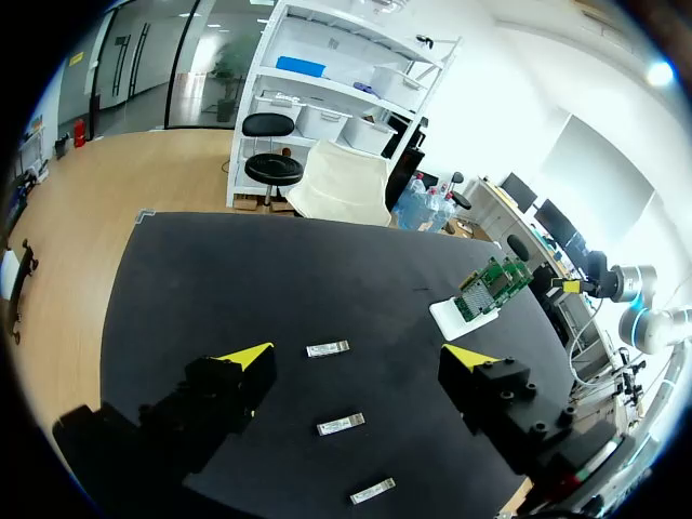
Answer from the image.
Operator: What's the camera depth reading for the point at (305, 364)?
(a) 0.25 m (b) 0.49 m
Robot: (a)
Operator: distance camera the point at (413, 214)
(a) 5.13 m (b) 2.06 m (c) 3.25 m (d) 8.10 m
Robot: (b)
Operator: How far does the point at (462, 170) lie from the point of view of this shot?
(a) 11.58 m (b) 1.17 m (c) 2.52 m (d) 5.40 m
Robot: (c)
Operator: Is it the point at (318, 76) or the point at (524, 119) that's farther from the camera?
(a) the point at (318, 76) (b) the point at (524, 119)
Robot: (b)
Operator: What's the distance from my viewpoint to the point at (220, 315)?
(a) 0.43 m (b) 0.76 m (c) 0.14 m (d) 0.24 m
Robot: (d)
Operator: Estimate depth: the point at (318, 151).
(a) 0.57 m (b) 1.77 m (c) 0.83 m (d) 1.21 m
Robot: (d)
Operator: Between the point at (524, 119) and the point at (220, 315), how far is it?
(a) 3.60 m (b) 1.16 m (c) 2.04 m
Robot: (a)
